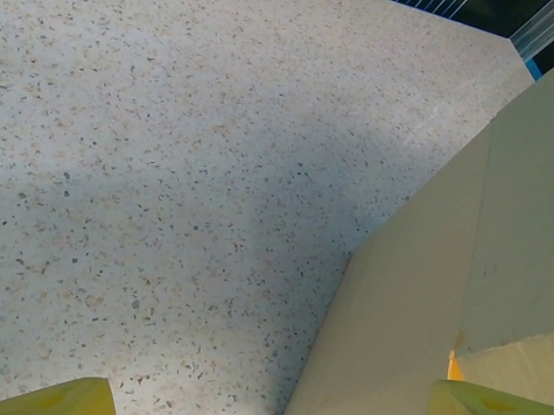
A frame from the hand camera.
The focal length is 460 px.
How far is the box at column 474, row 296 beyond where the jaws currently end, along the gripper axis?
2.3 inches

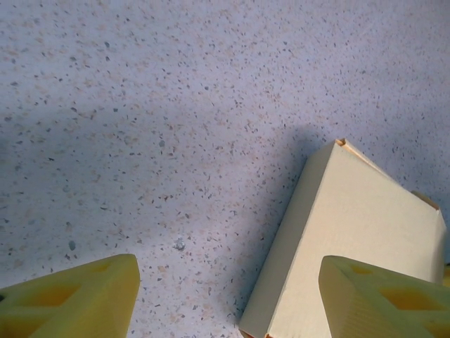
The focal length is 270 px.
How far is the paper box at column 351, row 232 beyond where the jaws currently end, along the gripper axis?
3.2 inches

